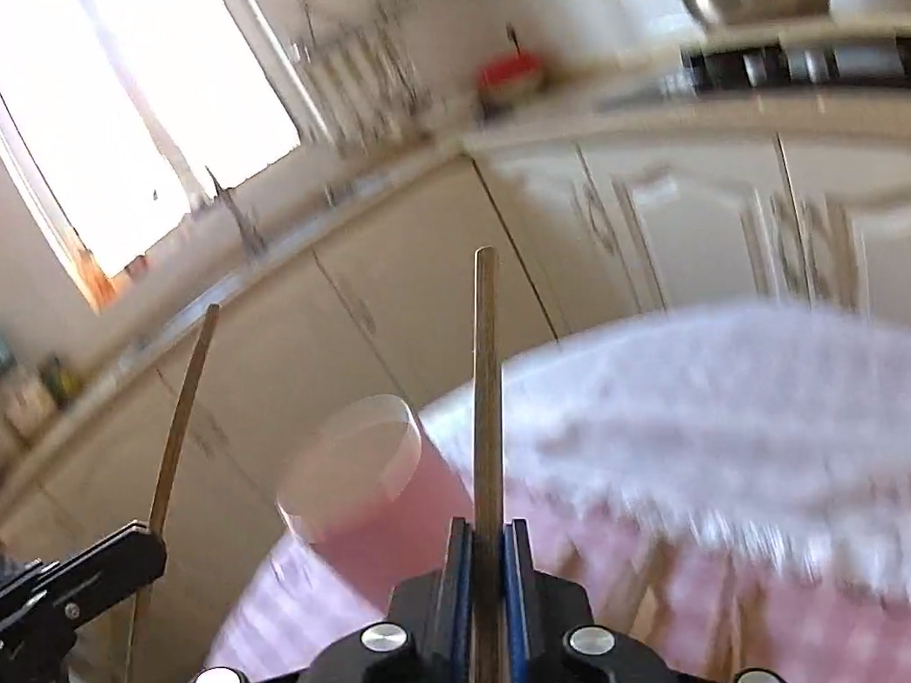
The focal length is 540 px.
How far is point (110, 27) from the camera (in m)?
1.098
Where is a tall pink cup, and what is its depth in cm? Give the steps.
Position in the image: (375, 456)
Endpoints: (319, 557), (432, 444)
Size in pixels = sqrt((432 - 319)^2 + (557 - 444)^2) = 160 px
Physical size ≈ 7.2 cm
Depth = focal length * physical size / size in pixels = 540 * 7.2 / 160 = 24.3 cm
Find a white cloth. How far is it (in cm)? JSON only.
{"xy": [821, 444], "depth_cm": 25.1}
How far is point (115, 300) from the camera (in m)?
1.348
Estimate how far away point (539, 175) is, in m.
1.013
